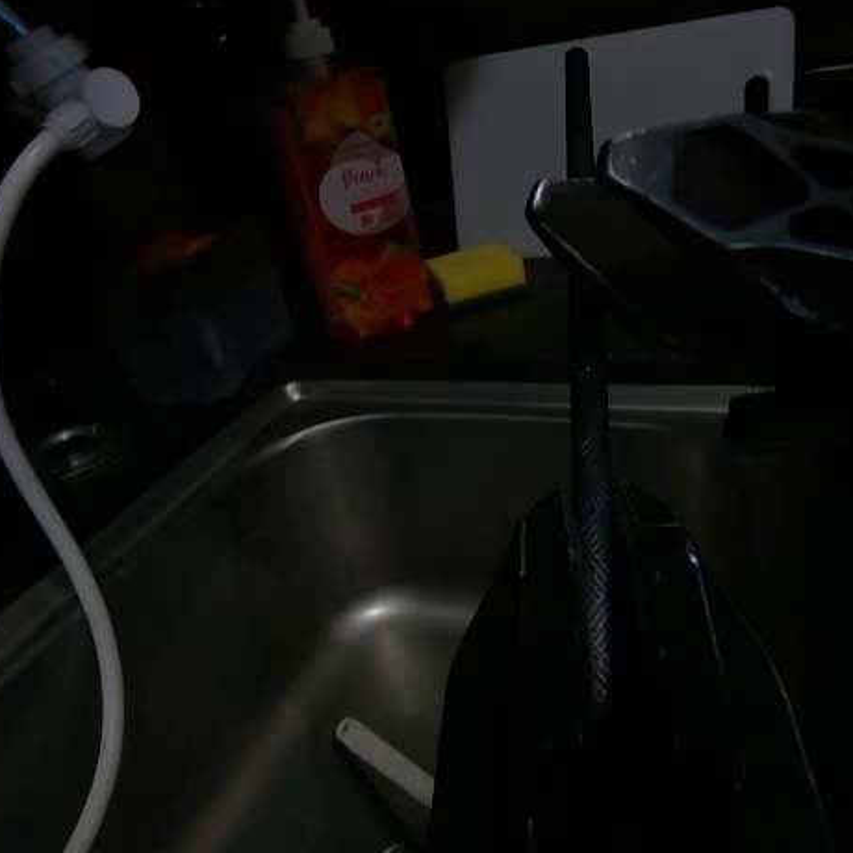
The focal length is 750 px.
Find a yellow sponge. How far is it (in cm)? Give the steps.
Location: (475, 275)
Edge pixels: (437, 284), (522, 263)
Apparent size = √((522 − 437)² + (284 − 263)²) = 88 px
True size ≈ 7.5 cm
Depth = focal length × true size / apparent size = 750 × 7.5 / 88 = 63.9 cm
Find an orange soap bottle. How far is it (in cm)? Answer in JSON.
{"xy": [351, 206], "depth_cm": 55.9}
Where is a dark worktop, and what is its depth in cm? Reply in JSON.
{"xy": [381, 356], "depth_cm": 57.8}
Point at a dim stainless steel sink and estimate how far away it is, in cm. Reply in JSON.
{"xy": [288, 540], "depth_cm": 54.7}
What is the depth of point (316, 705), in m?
0.536
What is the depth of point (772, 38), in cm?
55.9
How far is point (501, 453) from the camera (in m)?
0.535
